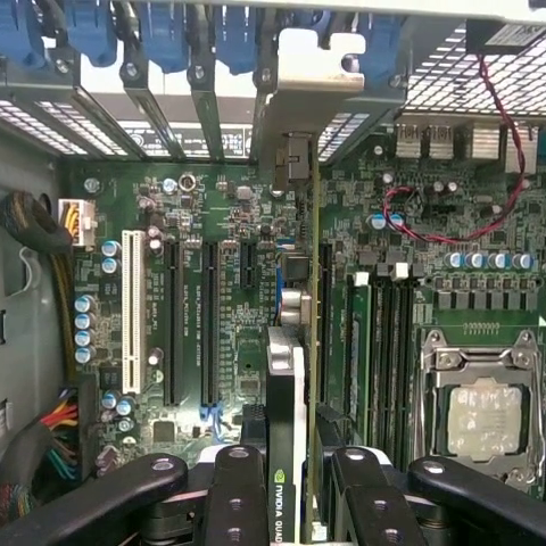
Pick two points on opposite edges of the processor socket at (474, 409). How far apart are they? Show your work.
True span ≈ 7.5 cm
Opposite edges: (417, 409), (541, 410)
Apparent span = √((541 - 417)² + (410 - 409)²) = 124 px
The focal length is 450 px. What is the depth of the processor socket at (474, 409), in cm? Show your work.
Depth = focal length · true span / apparent span = 450 · 7.5 / 124 = 27.2 cm
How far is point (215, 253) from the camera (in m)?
0.245
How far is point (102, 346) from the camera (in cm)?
24.4
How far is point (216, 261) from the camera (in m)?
0.246
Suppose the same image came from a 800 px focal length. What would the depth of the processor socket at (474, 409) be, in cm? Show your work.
Depth = focal length · true span / apparent span = 800 · 7.5 / 124 = 48.4 cm
